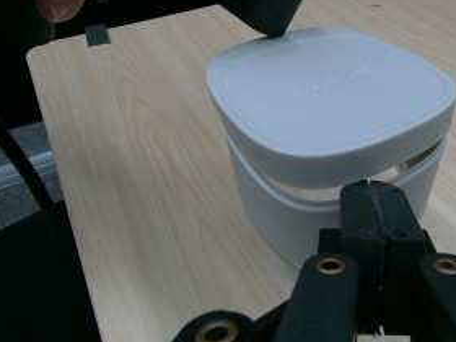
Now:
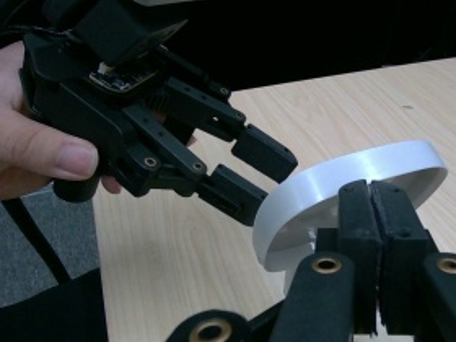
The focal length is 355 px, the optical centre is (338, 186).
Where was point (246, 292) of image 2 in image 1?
[217, 177]
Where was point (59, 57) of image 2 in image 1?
out of view
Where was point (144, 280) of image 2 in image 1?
[106, 180]
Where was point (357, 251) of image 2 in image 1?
on the gripper
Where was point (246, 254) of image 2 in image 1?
[214, 146]
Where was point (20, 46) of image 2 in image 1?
out of view
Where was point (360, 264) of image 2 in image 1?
on the gripper
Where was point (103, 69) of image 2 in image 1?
out of view
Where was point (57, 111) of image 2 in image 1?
out of view
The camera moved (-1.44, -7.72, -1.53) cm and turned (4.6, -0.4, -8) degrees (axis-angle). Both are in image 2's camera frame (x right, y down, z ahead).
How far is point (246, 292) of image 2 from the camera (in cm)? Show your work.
Match in image 1: (217, 177)
Lens distortion: small
With the camera's turn undone = (217, 177) rotated by (-4.6, 0.4, 8) degrees = (220, 189)
Parallax in y = 189 − 292 = -103 px
Pixels from centre = 189 − 186 = 3 px
Depth = (focal length × move down − pixels from centre × move ahead) / parallax = (355 × (-7.72) − 3 × (-1.53)) / (-103) = (-2740.6 − (-4.59)) / (-103) = -2736.01 / (-103) = 26.6 cm
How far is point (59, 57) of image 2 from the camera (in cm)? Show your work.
Match in image 1: out of view, so can't triangulate
Depth ≈ 15.8 cm
